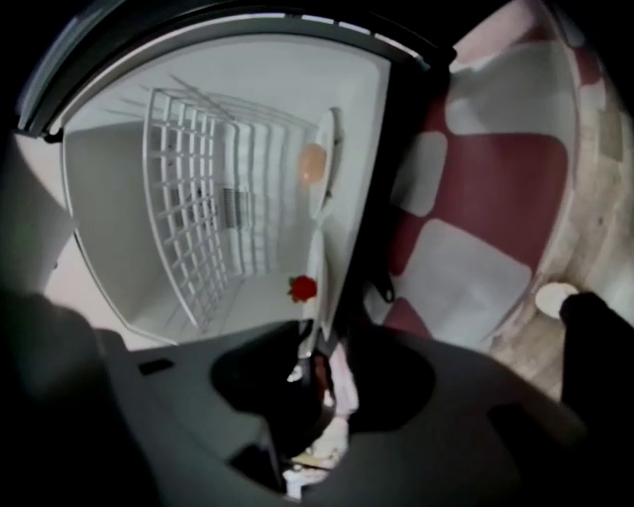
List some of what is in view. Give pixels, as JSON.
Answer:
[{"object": "wire shelf", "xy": [189, 199]}]

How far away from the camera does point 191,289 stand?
18.4 centimetres

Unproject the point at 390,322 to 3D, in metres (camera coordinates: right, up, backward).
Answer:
(0.074, -0.076, -0.139)

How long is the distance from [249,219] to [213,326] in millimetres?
222

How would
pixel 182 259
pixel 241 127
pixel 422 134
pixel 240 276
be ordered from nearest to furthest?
pixel 422 134 < pixel 182 259 < pixel 241 127 < pixel 240 276

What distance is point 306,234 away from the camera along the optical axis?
33.4 cm

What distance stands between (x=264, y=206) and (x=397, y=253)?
10.31 inches

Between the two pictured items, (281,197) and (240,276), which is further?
(240,276)

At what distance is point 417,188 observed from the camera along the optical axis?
4.40 inches

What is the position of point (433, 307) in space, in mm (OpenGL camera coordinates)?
(87, -44, -94)

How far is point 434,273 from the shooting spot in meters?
0.097

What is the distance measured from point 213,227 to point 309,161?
0.218 m

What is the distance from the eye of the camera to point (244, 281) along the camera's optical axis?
1.090 ft

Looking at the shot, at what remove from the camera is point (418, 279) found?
0.112 metres

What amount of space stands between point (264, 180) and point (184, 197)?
0.486 ft

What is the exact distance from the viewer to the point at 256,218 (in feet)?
0.980

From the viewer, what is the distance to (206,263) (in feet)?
0.762

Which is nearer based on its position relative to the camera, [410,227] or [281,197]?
[410,227]
